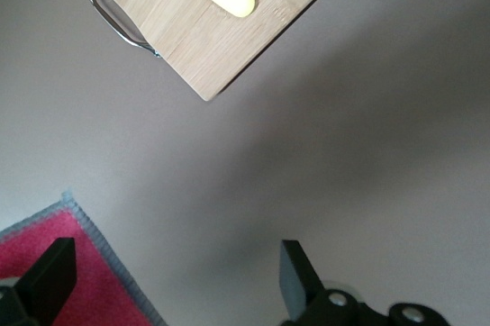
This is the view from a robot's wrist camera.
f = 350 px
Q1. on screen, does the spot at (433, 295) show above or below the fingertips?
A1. In the photo, the spot at (433, 295) is below the fingertips.

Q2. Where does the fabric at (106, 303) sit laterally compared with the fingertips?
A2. 3.3 cm left, approximately.

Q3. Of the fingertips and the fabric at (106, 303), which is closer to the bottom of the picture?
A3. The fabric at (106, 303) is closer to the bottom edge than the fingertips.

